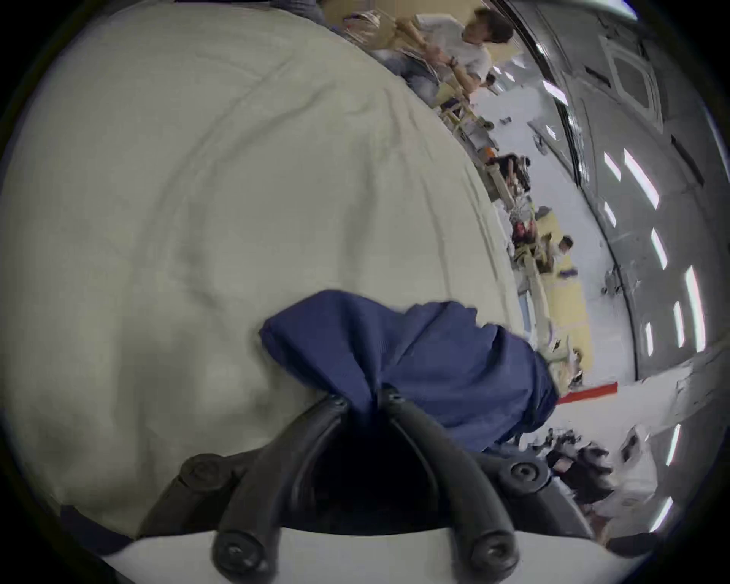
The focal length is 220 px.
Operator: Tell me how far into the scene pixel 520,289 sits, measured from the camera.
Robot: 2548 millimeters
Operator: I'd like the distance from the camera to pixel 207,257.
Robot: 90 millimeters
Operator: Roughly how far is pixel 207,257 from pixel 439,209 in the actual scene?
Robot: 309 millimeters
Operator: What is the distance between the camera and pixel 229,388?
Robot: 83 millimeters
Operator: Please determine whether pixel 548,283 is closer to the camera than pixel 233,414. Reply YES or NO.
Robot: NO
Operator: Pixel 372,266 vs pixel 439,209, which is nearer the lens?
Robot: Pixel 372,266
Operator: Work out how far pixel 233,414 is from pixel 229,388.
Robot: 13 millimeters
